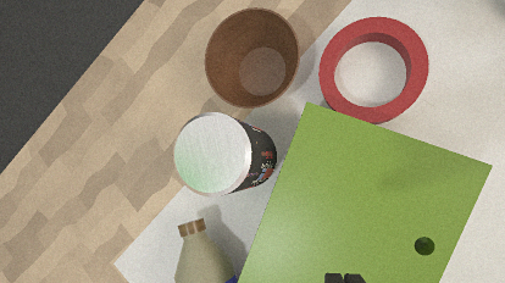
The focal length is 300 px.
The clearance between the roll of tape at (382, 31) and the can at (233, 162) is 7.5 cm.
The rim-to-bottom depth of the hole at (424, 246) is 2.1 cm.
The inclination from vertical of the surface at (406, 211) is 90°.
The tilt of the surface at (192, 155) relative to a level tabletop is 0°.
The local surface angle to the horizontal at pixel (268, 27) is 65°.
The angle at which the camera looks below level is 73°.
